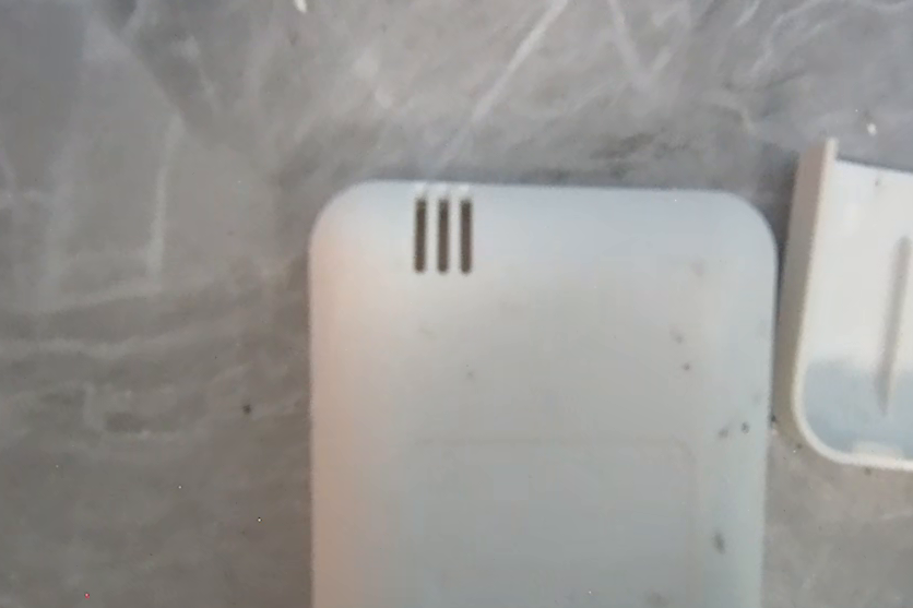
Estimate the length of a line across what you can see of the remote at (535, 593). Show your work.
Actual size ≈ 5.1 cm
Endpoints: (312, 593), (760, 593)
Apparent size = 760 − 312 = 448 px
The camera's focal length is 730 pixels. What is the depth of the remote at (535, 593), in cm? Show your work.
Distance = focal length × actual size ÷ apparent size = 730 × 5.1 ÷ 448 = 8.3 cm
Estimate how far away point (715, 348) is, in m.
0.081
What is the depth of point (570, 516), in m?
0.080
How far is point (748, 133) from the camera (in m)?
0.100
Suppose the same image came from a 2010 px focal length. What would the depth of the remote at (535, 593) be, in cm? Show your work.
Distance = focal length × actual size ÷ apparent size = 2010 × 5.1 ÷ 448 = 22.9 cm
